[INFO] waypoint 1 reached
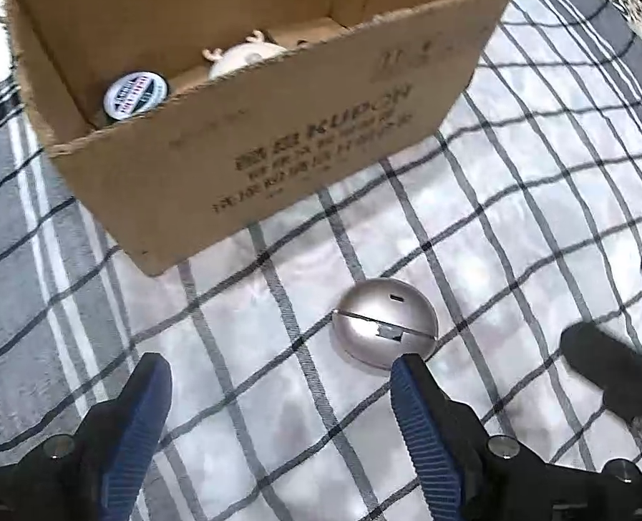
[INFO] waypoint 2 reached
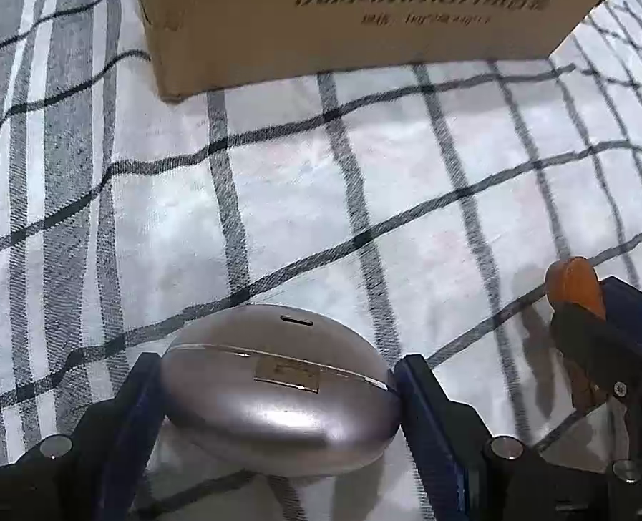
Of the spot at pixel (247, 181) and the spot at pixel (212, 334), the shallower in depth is the spot at pixel (212, 334).
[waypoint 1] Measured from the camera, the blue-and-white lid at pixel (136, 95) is 26.3 centimeters away.
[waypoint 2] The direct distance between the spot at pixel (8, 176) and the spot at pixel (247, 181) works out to 10.3 centimeters.
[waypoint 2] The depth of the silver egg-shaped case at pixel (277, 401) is 9.4 centimeters.
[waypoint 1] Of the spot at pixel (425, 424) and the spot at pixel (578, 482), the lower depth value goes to the spot at pixel (578, 482).
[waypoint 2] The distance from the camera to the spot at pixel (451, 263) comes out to 17.4 centimeters.
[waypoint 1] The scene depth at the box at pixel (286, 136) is 19.6 centimeters.
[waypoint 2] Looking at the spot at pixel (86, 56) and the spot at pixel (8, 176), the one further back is the spot at pixel (86, 56).
